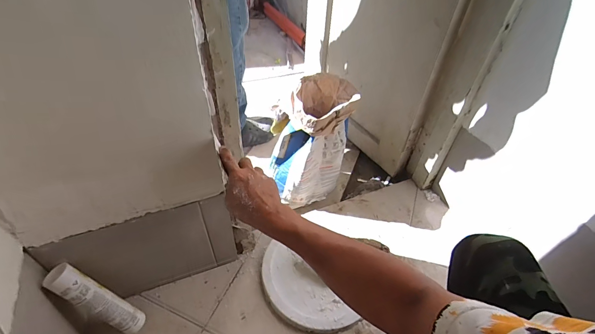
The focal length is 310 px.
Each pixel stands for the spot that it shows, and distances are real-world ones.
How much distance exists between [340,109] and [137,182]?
21.15 inches

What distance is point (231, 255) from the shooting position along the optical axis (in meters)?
0.86

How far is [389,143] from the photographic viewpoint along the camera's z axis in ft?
3.90

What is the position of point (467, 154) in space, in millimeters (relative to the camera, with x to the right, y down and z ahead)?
(534, -39, 963)

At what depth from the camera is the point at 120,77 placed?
0.46 meters

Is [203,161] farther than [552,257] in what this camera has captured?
No

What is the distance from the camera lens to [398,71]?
1.04 m

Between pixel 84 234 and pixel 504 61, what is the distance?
40.39 inches

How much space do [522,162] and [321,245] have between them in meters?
0.66

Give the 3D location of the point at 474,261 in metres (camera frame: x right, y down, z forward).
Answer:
(0.264, 0.140, 0.458)

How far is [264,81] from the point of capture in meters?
2.00

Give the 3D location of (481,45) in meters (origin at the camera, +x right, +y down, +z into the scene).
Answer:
(0.463, -0.307, 0.772)

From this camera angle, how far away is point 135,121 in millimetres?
509

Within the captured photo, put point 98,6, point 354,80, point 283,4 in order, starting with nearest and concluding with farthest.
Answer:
point 98,6 → point 354,80 → point 283,4

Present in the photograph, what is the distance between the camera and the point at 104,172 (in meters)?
0.55

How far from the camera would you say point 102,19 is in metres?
0.41

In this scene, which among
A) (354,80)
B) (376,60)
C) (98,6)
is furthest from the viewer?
(354,80)

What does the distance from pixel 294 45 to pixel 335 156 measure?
1.58 meters

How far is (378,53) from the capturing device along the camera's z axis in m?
1.09

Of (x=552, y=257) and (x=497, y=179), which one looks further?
(x=497, y=179)

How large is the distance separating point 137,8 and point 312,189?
73.8 centimetres

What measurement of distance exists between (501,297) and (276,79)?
1774 mm
